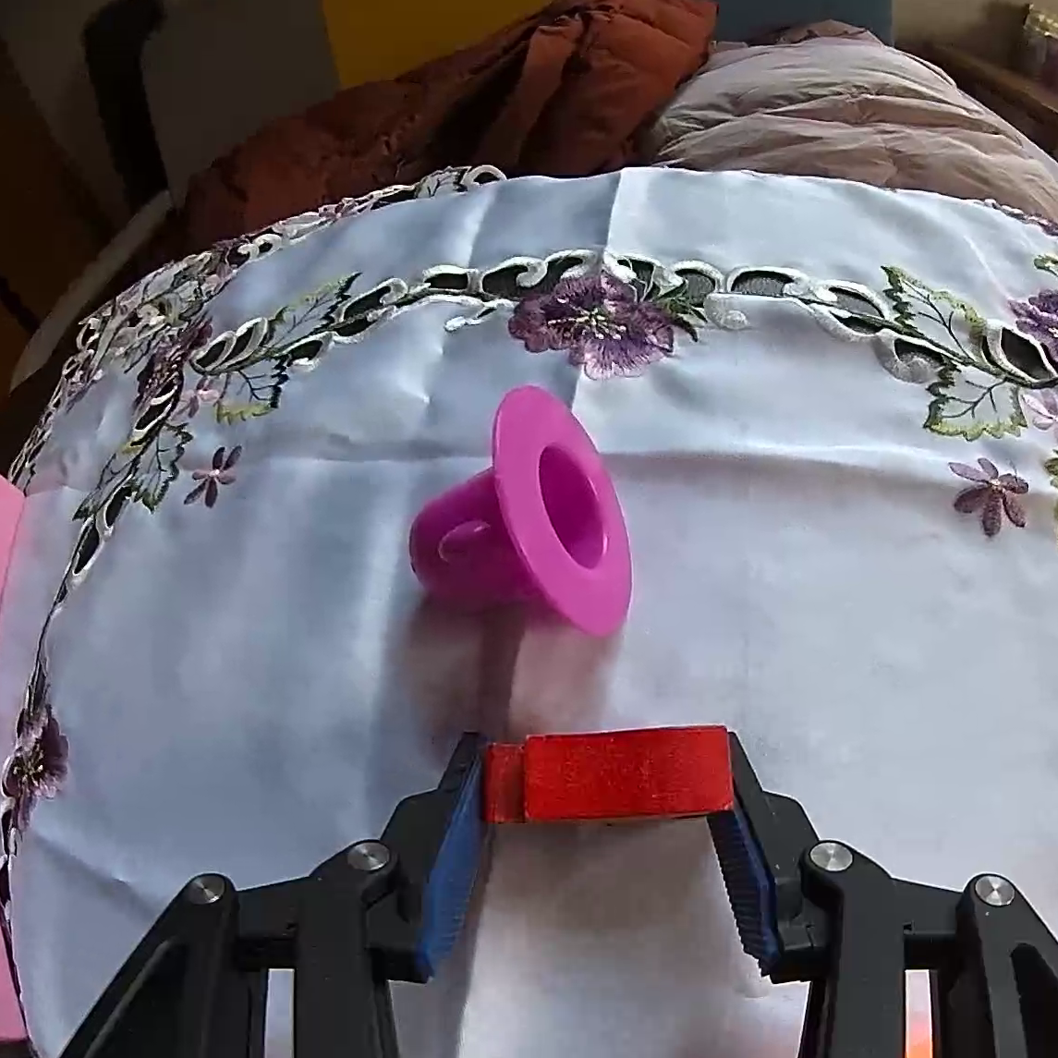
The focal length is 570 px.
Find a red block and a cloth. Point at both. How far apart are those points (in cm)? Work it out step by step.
Red block: pixel (654, 771), depth ≈ 9.4 cm
Cloth: pixel (967, 525), depth ≈ 13.8 cm
Offset in the image plane ≈ 11.0 cm
Depth offset = 13.8 - 9.4 = 4.4 cm
Distance = √(offset in the image plane² + depth offset²) = √(11.0² + 4.4²) = 11.8 cm
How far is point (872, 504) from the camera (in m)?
0.144
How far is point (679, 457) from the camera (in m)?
0.155
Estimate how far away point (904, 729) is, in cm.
11.9
